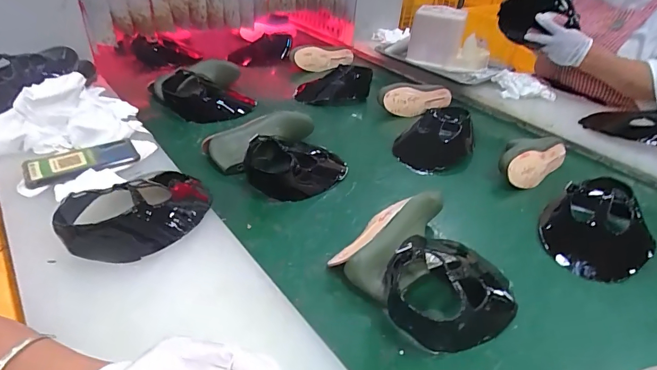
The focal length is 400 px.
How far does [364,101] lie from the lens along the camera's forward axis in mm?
1075

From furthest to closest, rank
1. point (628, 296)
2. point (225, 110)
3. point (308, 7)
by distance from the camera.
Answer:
point (308, 7) > point (225, 110) > point (628, 296)

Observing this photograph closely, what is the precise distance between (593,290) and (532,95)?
605 mm

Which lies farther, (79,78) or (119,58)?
(119,58)

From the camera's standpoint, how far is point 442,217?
684 mm

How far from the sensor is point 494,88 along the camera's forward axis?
3.492 feet

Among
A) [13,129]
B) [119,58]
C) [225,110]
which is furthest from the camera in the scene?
[119,58]

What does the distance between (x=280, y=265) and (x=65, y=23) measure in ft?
3.02

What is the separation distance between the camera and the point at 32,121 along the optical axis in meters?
0.70

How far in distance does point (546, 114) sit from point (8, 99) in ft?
3.94

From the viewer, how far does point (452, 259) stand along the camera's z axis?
2.022 ft

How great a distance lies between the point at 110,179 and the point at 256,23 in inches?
47.24

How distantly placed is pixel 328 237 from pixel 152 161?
1.110 ft

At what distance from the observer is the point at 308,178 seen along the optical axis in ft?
2.53

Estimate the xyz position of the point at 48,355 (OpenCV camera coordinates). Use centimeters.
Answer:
(-20.2, 12.3, 28.5)

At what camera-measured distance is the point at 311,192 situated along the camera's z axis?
0.75 metres

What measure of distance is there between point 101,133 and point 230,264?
1.342 feet

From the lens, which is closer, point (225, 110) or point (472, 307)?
point (472, 307)

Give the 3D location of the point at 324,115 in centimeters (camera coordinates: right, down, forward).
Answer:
(-1.1, -19.7, 111.8)

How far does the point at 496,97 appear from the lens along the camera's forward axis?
105.5 centimetres

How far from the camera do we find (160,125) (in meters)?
0.98

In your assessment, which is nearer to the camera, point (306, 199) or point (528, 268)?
point (528, 268)

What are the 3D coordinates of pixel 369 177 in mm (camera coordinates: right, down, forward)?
(82, -15, 800)
